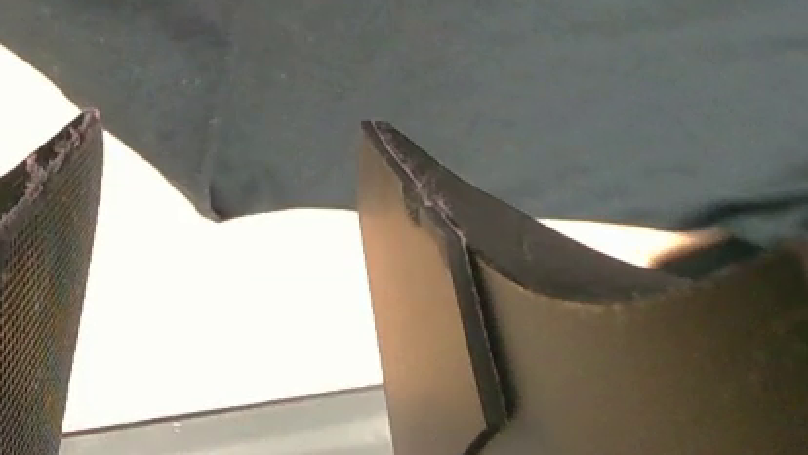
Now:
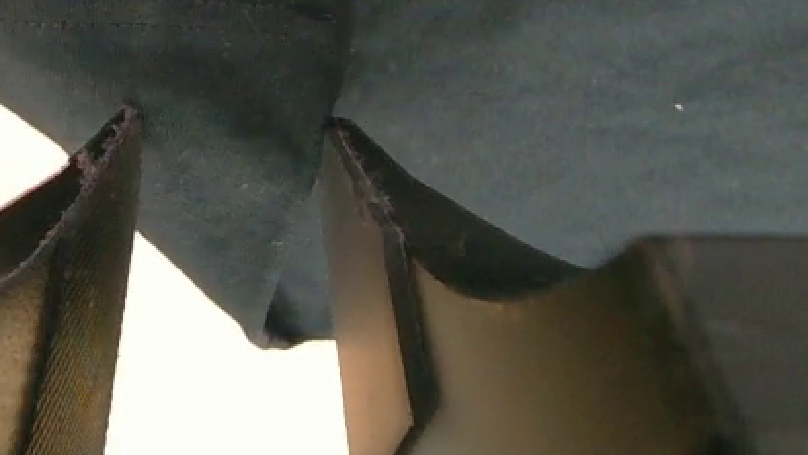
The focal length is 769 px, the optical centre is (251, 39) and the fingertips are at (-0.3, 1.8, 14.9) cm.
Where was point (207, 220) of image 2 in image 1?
[157, 118]
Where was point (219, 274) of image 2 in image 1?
[170, 160]
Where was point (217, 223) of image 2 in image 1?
[165, 119]
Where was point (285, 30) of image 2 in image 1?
out of view
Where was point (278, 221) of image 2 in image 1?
[211, 104]
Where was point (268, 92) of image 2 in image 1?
[197, 1]
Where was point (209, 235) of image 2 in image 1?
[159, 130]
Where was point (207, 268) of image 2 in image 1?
[160, 157]
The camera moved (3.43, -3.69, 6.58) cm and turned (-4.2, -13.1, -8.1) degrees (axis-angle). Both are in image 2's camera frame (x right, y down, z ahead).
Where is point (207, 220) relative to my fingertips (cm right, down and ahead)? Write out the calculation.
Match in image 1: (157, 118)
Lens distortion: small
With the camera's turn undone = (157, 118) rotated by (4.2, 13.1, 8.1) degrees = (327, 60)
Disparity in y = 60 - 220 = -160 px
Pixels from centre = 60 - 39 = 21 px
Depth = (focal length * move down - pixels from centre * move ahead) / disparity = (769 * (-3.69) - 21 * 6.58) / (-160) = (-2837.61 - 138.18) / (-160) = -2975.79 / (-160) = 18.6 cm
Right of the camera = (x - centre x) * depth / focal length = (207 - 251) * 18.6 / 769 = -1.1 cm
Down from the camera = (y - centre y) * depth / focal length = (220 - 39) * 18.6 / 769 = 4.4 cm
From the fingertips = (right, down, depth) - fingertips = (-1.1, 4.4, 18.6) - (-0.3, 1.8, 14.9) = (-0.8, 2.6, 3.7) cm
Would closing now pinch that exact spot? no
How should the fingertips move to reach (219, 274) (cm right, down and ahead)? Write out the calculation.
Match in image 1: (170, 160)
Lens distortion: small
With the camera's turn undone = (170, 160) rotated by (4.2, 13.1, 8.1) degrees = (334, 103)
Disparity in y = 103 - 274 = -171 px
Pixels from centre = 103 - 39 = 64 px
Depth = (focal length * move down - pixels from centre * move ahead) / disparity = (769 * (-3.69) - 64 * 6.58) / (-171) = (-2837.61 - 421.12) / (-171) = -3258.73 / (-171) = 19.1 cm
Right of the camera = (x - centre x) * depth / focal length = (219 - 251) * 19.1 / 769 = -0.8 cm
Down from the camera = (y - centre y) * depth / focal length = (274 - 39) * 19.1 / 769 = 5.8 cm
From the fingertips = (right, down, depth) - fingertips = (-0.8, 5.8, 19.1) - (-0.3, 1.8, 14.9) = (-0.5, 4.0, 4.2) cm
Would closing now pinch that exact spot? no
